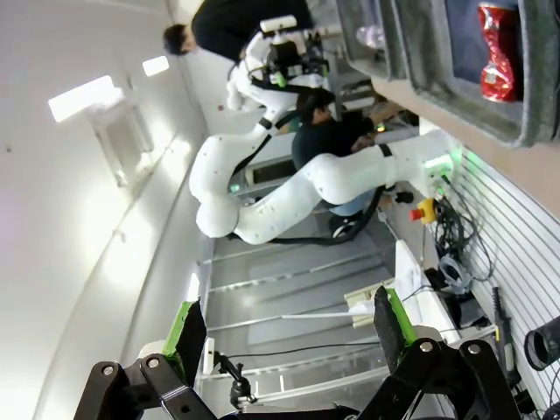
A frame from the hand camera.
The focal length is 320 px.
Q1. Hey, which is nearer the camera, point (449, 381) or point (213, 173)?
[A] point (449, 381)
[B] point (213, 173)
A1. [A] point (449, 381)

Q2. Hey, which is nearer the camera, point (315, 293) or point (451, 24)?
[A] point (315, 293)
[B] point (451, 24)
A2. [B] point (451, 24)

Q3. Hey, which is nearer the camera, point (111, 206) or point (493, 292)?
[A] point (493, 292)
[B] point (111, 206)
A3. [A] point (493, 292)

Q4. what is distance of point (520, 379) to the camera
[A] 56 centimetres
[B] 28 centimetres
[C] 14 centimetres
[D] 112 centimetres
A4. [A] 56 centimetres

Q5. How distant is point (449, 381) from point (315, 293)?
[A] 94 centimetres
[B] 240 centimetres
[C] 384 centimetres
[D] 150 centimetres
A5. [C] 384 centimetres

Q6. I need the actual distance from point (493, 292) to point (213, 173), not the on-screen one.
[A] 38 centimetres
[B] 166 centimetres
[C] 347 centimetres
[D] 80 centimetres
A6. [D] 80 centimetres

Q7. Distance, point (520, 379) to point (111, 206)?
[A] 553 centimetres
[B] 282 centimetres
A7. [B] 282 centimetres

